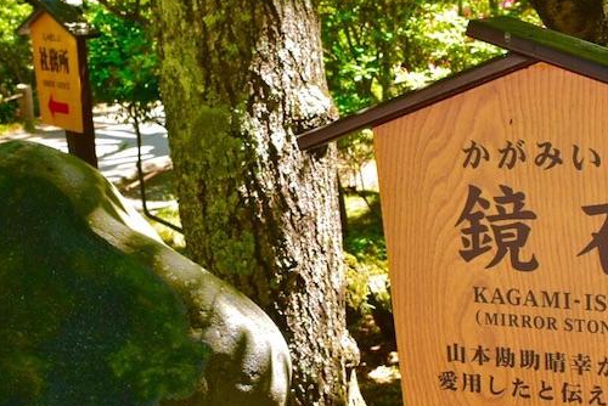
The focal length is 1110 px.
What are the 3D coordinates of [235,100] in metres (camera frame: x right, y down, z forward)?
(-0.27, -0.41, 4.39)

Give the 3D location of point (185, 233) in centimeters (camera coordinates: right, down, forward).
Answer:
(-50, 13, 462)

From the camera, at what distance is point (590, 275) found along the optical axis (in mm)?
2420

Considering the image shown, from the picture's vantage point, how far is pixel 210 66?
4.41 metres

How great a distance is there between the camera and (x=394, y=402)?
729 centimetres

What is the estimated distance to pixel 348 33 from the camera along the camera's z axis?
806 centimetres

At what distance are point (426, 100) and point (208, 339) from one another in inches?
40.2

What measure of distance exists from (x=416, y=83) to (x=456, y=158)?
500 centimetres

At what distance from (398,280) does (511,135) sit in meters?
0.44

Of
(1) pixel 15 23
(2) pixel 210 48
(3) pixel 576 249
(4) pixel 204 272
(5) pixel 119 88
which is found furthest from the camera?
(1) pixel 15 23

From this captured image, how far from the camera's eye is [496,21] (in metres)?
2.50

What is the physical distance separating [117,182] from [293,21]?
8241 mm

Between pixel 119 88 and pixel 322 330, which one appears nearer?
pixel 322 330

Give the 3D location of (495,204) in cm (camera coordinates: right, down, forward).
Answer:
(42, 0, 247)

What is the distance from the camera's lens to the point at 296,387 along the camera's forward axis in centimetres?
458

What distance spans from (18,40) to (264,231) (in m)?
14.0

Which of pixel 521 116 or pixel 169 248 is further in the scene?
pixel 169 248

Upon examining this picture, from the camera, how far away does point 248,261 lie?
14.7ft

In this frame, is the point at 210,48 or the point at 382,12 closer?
the point at 210,48

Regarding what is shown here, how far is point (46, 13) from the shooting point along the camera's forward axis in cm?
693

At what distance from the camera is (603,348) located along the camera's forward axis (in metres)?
2.44

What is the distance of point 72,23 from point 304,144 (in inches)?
174

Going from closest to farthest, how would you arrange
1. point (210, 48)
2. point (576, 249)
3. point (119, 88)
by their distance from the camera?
1. point (576, 249)
2. point (210, 48)
3. point (119, 88)
